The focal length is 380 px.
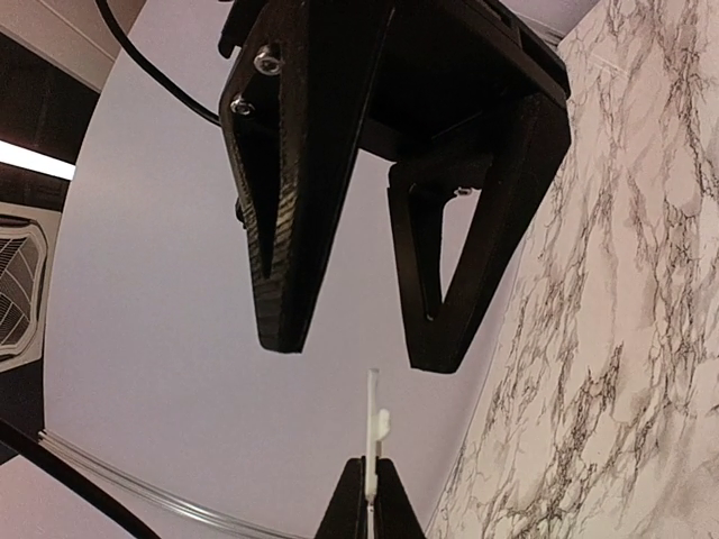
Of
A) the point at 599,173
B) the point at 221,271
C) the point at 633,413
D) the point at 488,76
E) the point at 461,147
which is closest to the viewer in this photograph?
the point at 488,76

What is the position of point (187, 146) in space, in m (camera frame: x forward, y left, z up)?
(0.665, 0.355, 0.259)

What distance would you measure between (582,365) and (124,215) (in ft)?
2.723

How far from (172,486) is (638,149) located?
3.376 feet

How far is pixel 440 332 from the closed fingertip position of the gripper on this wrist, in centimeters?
4.3

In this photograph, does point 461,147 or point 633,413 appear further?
point 633,413

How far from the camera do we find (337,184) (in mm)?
65

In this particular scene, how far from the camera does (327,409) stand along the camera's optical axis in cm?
68.3

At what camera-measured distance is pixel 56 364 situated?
2.219 ft

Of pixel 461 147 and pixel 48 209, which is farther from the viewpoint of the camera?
pixel 48 209

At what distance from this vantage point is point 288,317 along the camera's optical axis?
0.071 m

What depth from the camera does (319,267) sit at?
69 millimetres

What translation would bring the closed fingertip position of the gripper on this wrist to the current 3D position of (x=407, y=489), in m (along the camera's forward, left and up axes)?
(0.594, -0.082, -0.377)

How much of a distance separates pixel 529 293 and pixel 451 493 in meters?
0.384

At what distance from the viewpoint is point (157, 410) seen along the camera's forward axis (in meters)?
0.682

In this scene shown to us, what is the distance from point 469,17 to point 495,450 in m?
0.566

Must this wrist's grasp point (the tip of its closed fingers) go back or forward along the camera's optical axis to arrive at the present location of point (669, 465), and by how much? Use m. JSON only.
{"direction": "forward", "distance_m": 0.110}

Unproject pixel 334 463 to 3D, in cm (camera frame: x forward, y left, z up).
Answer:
(68.6, 6.3, -36.6)

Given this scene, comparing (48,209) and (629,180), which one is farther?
(48,209)

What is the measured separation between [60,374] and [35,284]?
1669mm

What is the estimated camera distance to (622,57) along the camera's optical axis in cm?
38.0

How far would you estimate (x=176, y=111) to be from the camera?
0.661 m

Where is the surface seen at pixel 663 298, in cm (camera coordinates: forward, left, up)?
(26.9, -26.7, -1.9)

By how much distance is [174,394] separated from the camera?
0.681 m

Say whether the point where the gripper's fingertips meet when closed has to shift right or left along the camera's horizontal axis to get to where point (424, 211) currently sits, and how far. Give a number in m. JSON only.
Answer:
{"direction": "right", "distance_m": 0.018}

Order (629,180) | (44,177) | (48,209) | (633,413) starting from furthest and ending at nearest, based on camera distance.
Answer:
1. (48,209)
2. (44,177)
3. (629,180)
4. (633,413)

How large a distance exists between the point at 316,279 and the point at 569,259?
0.486m
